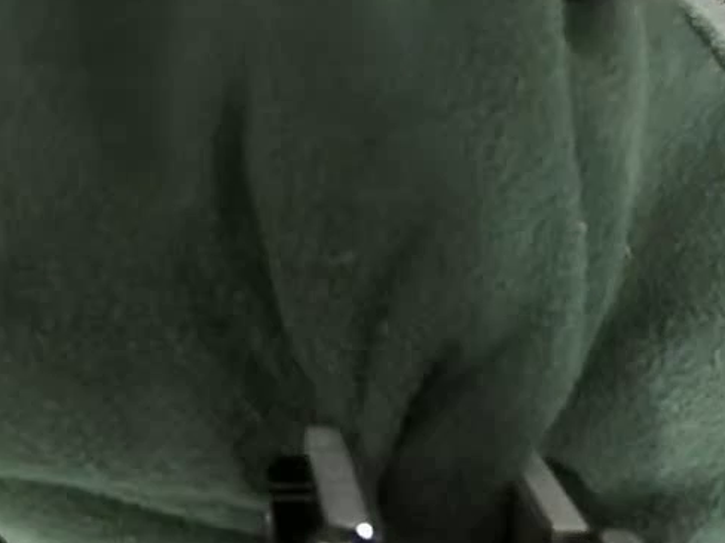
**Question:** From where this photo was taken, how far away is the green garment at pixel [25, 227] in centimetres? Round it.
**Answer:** 16 cm.

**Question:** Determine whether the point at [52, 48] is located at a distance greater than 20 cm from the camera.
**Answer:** No.

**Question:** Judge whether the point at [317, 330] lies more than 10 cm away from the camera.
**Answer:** Yes.

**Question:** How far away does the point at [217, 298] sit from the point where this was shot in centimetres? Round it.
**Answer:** 16 cm.

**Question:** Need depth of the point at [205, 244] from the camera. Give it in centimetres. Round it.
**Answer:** 16 cm.

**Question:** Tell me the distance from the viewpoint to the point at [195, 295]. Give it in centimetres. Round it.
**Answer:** 16 cm.

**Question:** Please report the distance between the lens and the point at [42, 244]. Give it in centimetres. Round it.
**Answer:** 16 cm.

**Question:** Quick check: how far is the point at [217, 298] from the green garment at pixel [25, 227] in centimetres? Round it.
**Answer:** 3 cm.

